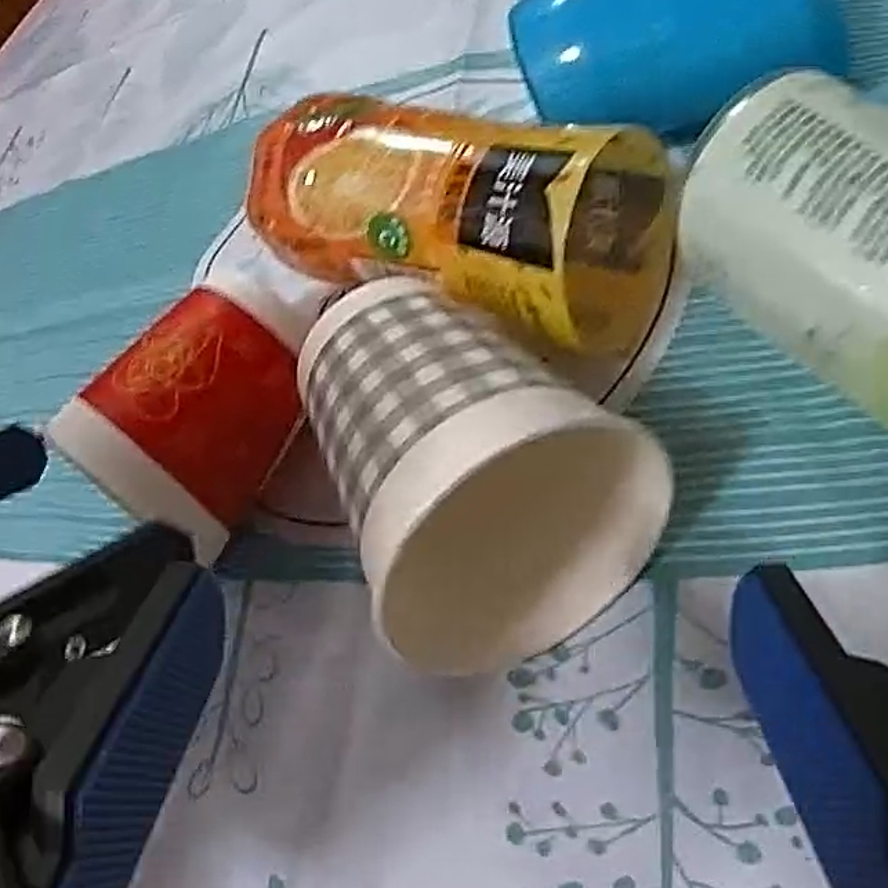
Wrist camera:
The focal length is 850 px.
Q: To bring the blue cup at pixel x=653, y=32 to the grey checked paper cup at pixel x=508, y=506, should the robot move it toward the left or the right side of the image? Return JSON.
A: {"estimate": "left"}
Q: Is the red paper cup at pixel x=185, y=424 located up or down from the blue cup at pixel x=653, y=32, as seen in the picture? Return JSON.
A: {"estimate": "down"}
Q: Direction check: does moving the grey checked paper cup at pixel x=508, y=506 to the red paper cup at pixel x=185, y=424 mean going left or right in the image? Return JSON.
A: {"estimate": "left"}
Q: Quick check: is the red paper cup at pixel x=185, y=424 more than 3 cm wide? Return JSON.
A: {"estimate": true}
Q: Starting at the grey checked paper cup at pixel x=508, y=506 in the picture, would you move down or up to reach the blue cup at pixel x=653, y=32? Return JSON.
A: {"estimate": "up"}
